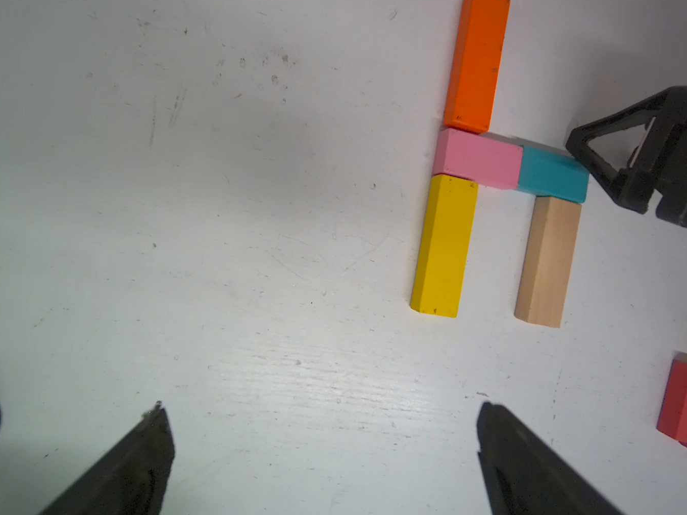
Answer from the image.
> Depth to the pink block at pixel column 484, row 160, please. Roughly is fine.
23 cm
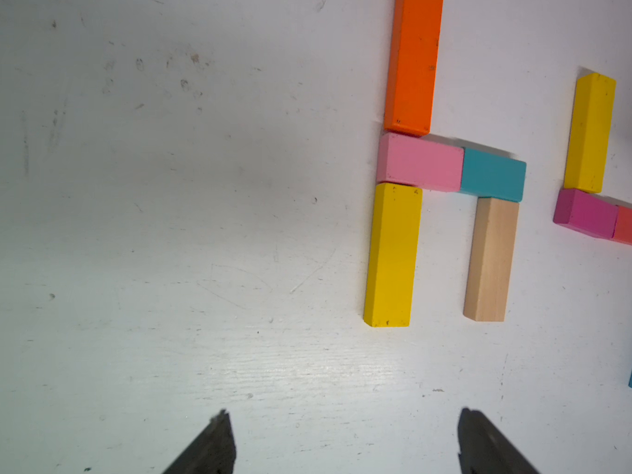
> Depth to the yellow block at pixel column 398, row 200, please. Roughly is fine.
20 cm
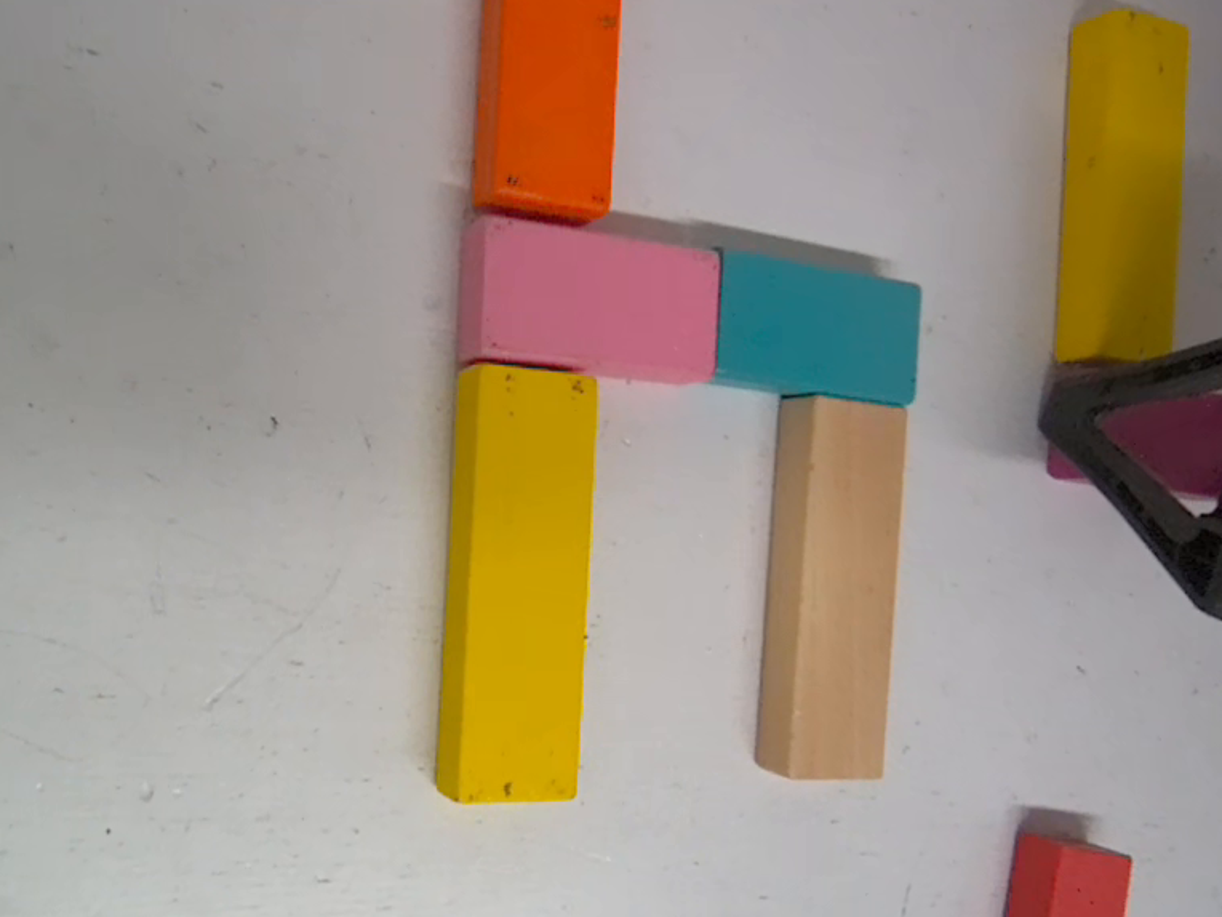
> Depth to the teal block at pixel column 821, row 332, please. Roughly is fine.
26 cm
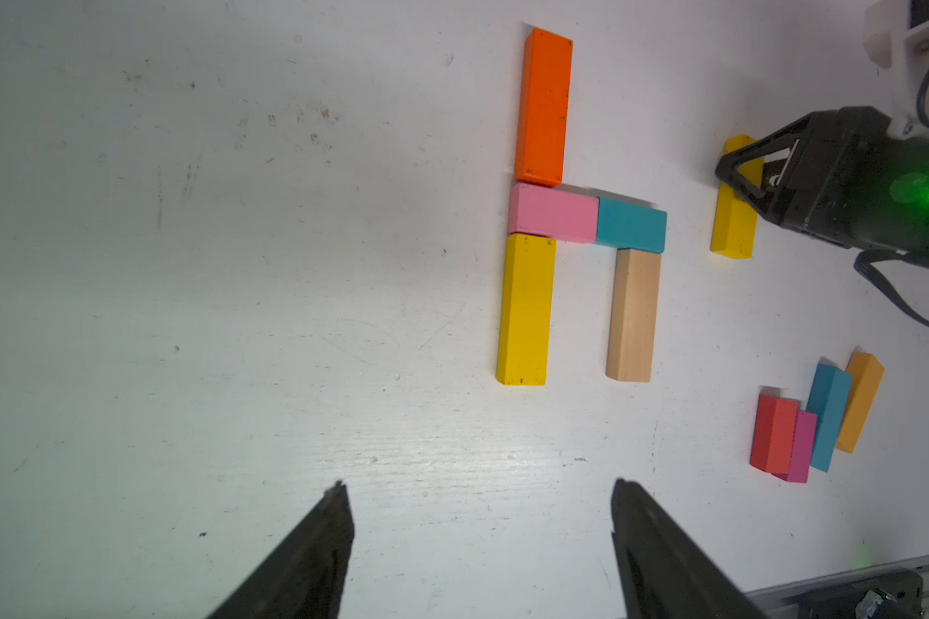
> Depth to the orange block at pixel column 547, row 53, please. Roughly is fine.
23 cm
